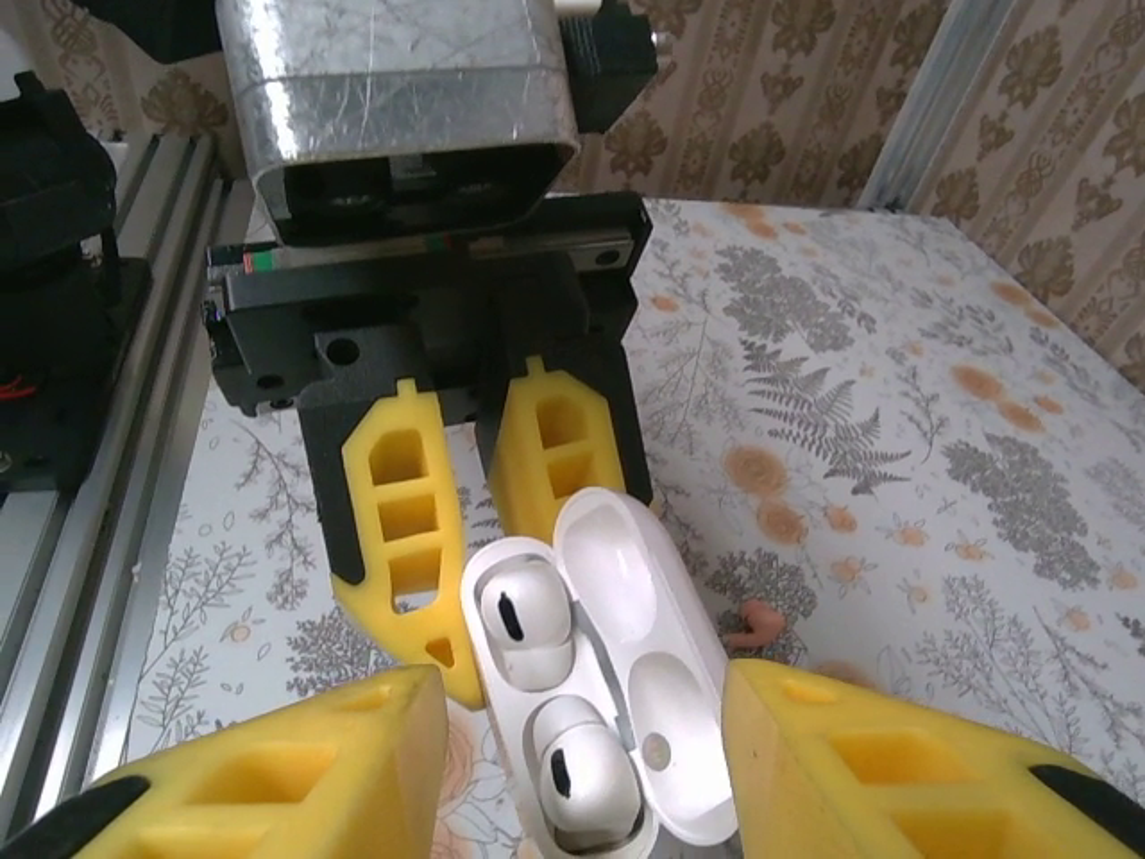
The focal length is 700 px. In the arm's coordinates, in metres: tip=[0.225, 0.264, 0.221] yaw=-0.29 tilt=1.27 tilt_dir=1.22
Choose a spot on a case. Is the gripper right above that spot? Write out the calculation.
Case: at (618, 664)
Where the gripper would land: (555, 772)
Error right in the image: about 0.009 m
Error up in the image: about 0.014 m
Image right, in the arm's axes = (cos(yaw), sin(yaw)) = (cos(-0.29), sin(-0.29)) = (0.958, -0.286)
Image up, in the arm's axes = (-sin(yaw), cos(yaw)) = (0.286, 0.958)
Move = error right * image right + error up * image up = 0.009 * (0.958, -0.286) + 0.014 * (0.286, 0.958) = (0.013, 0.011) m
Target = tip + move = (0.225, 0.264) + (0.013, 0.011) = (0.238, 0.275) m
Distance to move = sqrt(0.013^2 + 0.011^2) = 0.017 m
Lined up (within 0.02 m)? 0.017 < 0.02, so yes
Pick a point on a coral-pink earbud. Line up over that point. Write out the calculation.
Coral-pink earbud: at (761, 623)
Where the gripper would land: (555, 772)
Error right in the image: about 0.127 m
Error up in the image: about 0.140 m
Image right, in the arm's axes = (cos(yaw), sin(yaw)) = (cos(-0.29), sin(-0.29)) = (0.958, -0.286)
Image up, in the arm's axes = (-sin(yaw), cos(yaw)) = (0.286, 0.958)
Move = error right * image right + error up * image up = 0.127 * (0.958, -0.286) + 0.140 * (0.286, 0.958) = (0.162, 0.098) m
Target = tip + move = (0.225, 0.264) + (0.162, 0.098) = (0.387, 0.362) m
Distance to move = sqrt(0.162^2 + 0.098^2) = 0.189 m
Lined up before moving (within 0.02 m)? 0.189 >= 0.02, so no
